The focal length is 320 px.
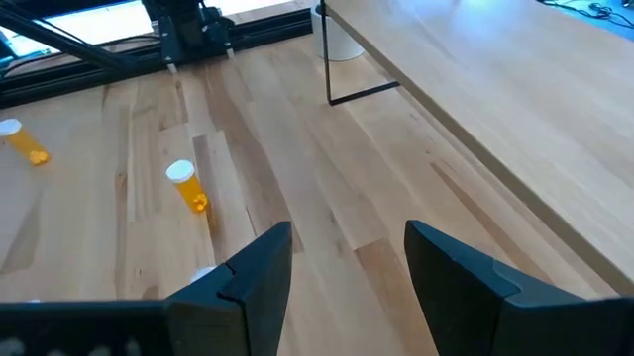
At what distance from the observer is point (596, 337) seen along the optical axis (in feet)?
0.13

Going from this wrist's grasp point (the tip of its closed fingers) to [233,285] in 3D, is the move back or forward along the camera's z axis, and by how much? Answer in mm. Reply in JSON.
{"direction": "back", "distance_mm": 47}

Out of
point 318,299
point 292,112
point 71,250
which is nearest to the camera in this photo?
point 318,299

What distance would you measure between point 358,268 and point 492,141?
16.9 centimetres

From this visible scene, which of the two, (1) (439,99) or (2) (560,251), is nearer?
(1) (439,99)

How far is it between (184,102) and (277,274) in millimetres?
497

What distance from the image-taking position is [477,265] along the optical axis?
0.07 meters

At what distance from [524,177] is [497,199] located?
0.19 m

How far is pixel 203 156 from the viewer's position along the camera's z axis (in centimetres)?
42.2

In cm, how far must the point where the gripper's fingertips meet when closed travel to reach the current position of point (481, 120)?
15.6

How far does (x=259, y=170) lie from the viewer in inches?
15.72

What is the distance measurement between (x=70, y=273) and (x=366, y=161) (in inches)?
13.40

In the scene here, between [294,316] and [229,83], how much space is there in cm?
40.2

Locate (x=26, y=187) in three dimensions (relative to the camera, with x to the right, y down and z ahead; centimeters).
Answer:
(-38.2, 1.1, 40.4)

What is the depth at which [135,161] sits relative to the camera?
424mm

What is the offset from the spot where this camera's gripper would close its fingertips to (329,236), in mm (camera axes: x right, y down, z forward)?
(-5, 41, 222)

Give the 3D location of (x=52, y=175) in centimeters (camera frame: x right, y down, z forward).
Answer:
(-35.9, -0.5, 41.6)

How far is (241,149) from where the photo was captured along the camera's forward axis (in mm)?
426

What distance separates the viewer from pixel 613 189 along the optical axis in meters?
0.17

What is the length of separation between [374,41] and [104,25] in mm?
733

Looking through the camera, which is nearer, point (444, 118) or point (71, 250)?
point (444, 118)

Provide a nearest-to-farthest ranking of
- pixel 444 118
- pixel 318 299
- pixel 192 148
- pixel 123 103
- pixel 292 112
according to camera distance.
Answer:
1. pixel 444 118
2. pixel 318 299
3. pixel 192 148
4. pixel 292 112
5. pixel 123 103

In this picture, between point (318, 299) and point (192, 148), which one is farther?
point (192, 148)

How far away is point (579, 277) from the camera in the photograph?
0.947ft

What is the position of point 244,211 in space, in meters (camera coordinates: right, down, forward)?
(-0.090, 0.036, 0.359)

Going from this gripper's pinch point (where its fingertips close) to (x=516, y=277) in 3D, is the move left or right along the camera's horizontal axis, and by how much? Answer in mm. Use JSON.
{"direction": "right", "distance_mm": 30}

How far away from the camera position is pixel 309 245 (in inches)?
12.83
